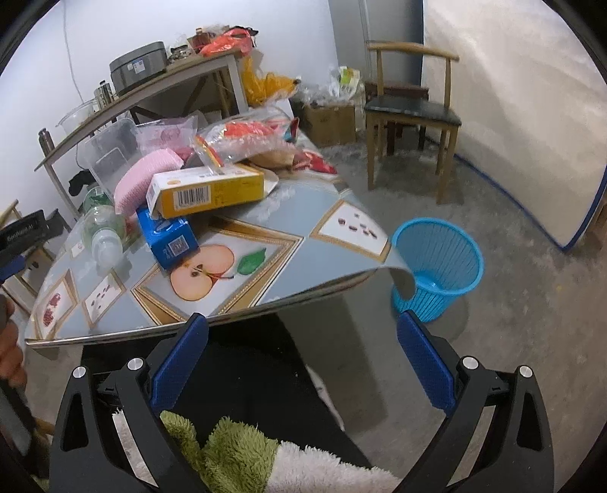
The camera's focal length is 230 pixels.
Query: Check whether the distance from the camera to the spot at [178, 233] exceeds 9 cm. Return JSON.
Result: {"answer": true}
Query: The spot at [103, 212] further away than the spot at [393, 418]? Return JSON.
Result: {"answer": false}
Query: how far away is the spot at [128, 104] from the camera in this shot
Report lengths in cm. Roughly is fine. Return JSON.
Result: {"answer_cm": 61}
Query: Range to the spot at [243, 314]? Report lengths in cm. Roughly is fine. Return JSON.
Result: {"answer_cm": 17}
Query: how far away is the spot at [148, 173] from the camera in this shot
Report lengths in cm. Roughly is fine. Return JSON.
Result: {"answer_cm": 23}
Query: Depth of the spot at [212, 152] from the viewer? Report lengths in cm. Roughly is fine. Return JSON.
Result: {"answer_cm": 24}
Query: I need the actual distance from the spot at [128, 104] to the spot at [212, 152], not the on-screen one. Report lengths in cm. Roughly is fine. Return JSON.
Result: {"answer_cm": 85}
